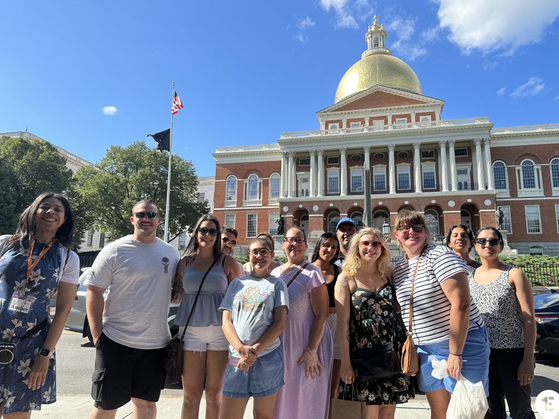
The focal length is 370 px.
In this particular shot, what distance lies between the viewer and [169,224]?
40.0 m

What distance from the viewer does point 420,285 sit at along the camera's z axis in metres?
3.02

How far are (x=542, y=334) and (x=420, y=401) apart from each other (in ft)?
11.9

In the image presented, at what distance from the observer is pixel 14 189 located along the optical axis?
116ft

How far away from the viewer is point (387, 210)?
40.0m

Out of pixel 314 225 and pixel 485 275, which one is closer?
pixel 485 275

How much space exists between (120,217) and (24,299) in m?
37.4

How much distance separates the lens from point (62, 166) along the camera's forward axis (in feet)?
131

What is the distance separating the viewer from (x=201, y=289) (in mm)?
3402

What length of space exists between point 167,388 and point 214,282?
3645mm

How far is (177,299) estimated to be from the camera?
3644 millimetres

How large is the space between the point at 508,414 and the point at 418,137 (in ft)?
125

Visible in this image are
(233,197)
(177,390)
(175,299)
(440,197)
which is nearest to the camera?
(175,299)

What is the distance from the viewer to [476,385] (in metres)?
2.70

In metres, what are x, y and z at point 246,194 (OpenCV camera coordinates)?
(-4.11, -1.91, 46.45)

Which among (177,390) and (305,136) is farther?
(305,136)

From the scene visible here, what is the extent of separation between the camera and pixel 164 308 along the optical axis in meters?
3.29

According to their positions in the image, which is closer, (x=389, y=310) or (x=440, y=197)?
(x=389, y=310)

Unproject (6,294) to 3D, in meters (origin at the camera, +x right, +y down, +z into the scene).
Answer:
(-2.02, 0.63, 2.76)

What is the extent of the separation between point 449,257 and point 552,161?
4523 centimetres

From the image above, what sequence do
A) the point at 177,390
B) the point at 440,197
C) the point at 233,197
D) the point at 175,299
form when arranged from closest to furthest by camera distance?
the point at 175,299 → the point at 177,390 → the point at 440,197 → the point at 233,197

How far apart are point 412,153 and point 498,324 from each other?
40809mm

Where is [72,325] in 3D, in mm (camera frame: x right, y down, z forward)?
(-4929, 2775, 8846)
